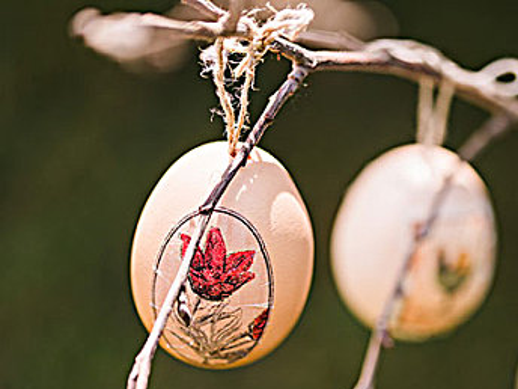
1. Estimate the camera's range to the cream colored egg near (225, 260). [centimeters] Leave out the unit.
30.0
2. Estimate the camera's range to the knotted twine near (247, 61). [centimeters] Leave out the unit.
28.7
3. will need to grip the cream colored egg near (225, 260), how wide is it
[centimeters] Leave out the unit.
4.1
